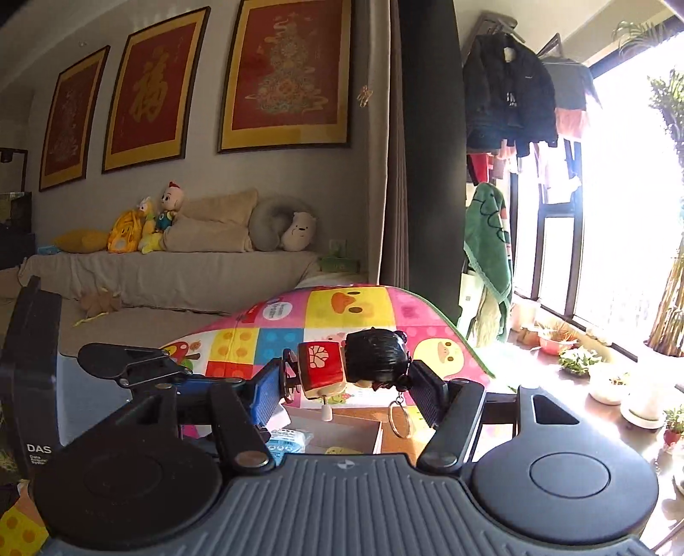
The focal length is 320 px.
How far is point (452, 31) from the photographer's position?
3.289 feet

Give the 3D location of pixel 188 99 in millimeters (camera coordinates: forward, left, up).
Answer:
(1415, 900, 1087)

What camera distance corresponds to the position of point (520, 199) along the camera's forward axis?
293.7cm

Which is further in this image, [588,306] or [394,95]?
[588,306]

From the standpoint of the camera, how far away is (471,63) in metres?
1.30

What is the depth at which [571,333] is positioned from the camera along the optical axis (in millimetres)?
2093

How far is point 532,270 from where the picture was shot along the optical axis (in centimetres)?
302.7

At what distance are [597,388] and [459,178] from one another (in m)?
1.48

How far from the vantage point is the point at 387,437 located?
48.1 centimetres

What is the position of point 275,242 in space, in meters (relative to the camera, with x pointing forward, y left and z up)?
(1.414, 0.322, 0.213)

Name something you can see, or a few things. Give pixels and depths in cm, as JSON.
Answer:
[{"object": "sofa wall", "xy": [171, 274], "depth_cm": 136.8}, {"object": "box", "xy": [342, 428], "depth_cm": 43.3}, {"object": "patterned mat", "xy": [334, 312], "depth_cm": 73.1}]

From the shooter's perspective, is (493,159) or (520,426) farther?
(493,159)

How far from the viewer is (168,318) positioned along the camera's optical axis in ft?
4.03

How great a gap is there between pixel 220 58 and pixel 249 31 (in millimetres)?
233

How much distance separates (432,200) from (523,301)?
2225 mm

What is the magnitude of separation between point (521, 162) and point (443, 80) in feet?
3.69

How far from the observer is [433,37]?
3.298 ft

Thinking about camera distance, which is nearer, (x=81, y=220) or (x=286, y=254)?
(x=286, y=254)
